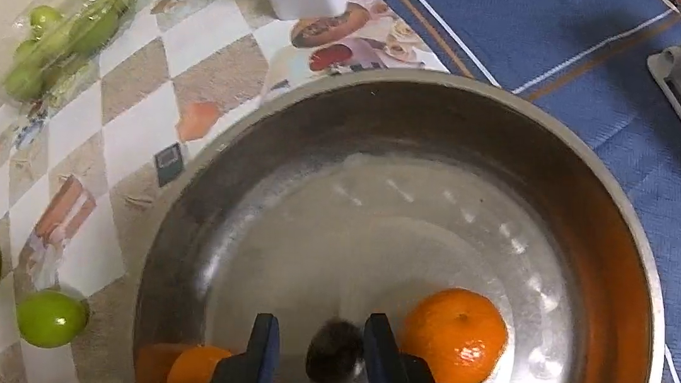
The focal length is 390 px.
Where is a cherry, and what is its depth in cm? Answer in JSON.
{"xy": [335, 351], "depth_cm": 16.8}
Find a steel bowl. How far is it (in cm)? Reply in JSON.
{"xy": [540, 120], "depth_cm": 13.7}
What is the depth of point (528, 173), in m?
0.153
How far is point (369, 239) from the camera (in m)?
0.177
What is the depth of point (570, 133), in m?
0.131
